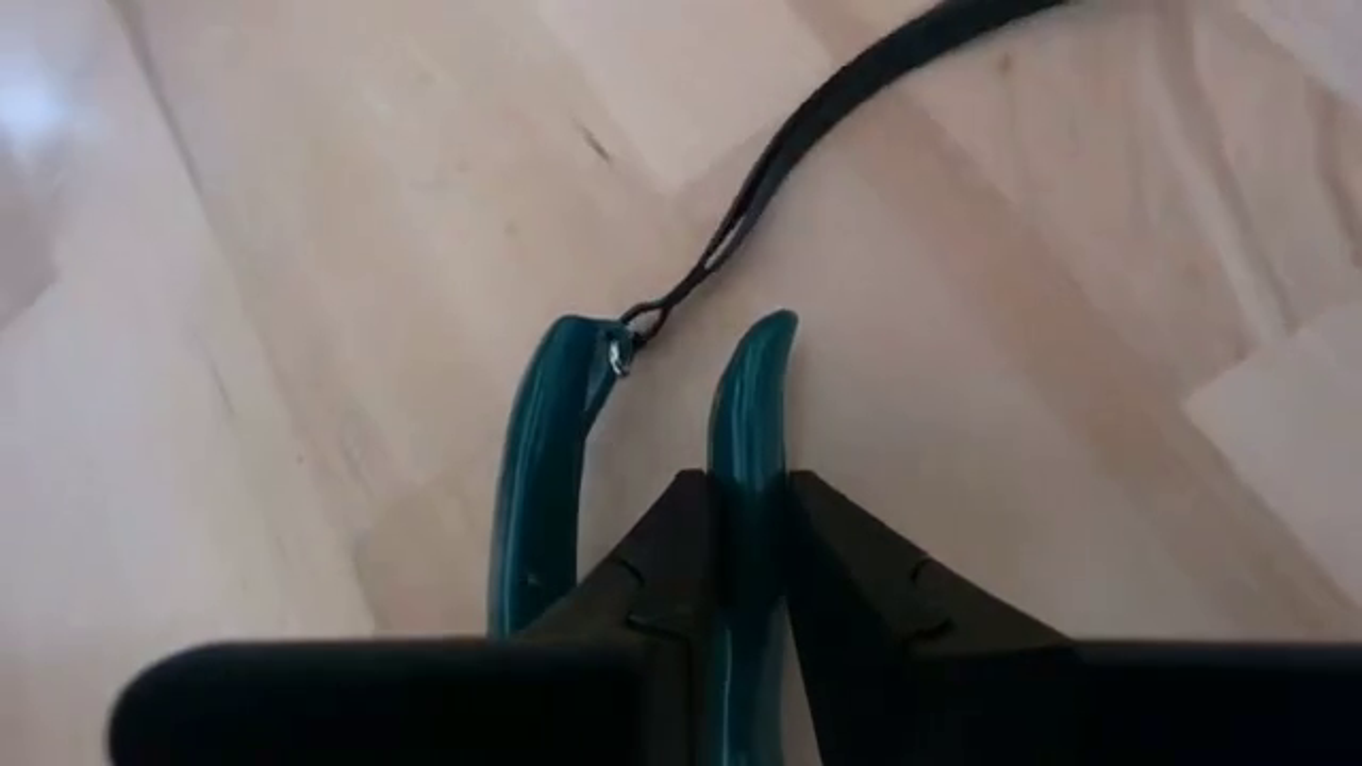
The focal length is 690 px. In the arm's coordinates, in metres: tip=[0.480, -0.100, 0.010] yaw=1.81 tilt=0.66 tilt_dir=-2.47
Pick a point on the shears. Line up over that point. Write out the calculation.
Shears: at (745, 458)
Going straight down, the gripper lands at: (750, 509)
Error right in the picture: about 0.001 m
Error up in the picture: about 0.008 m
Picture right, in the arm's axes = (cos(yaw), sin(yaw)) = (cos(1.81), sin(1.81)) = (-0.237, 0.972)
Picture up, in the arm's axes = (-sin(yaw), cos(yaw)) = (-0.972, -0.237)
Move = error right * picture right + error up * picture up = 0.001 * (-0.237, 0.972) + 0.008 * (-0.972, -0.237) = (-0.008, -0.001) m
Target = tip + move = (0.480, -0.100) + (-0.008, -0.001) = (0.472, -0.101) m
Distance to move = sqrt((-0.008)^2 + (-0.001)^2) = 0.008 m
Lined up already (within 0.02 m)? 0.008 < 0.02, so yes
